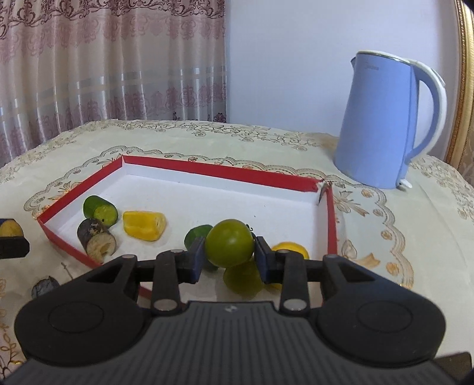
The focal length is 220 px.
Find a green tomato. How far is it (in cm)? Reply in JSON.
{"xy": [229, 242], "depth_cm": 12.7}
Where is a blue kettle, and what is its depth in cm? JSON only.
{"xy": [376, 150], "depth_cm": 30.5}
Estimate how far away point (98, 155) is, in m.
0.437
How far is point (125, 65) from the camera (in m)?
0.876
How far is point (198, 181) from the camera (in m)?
0.309
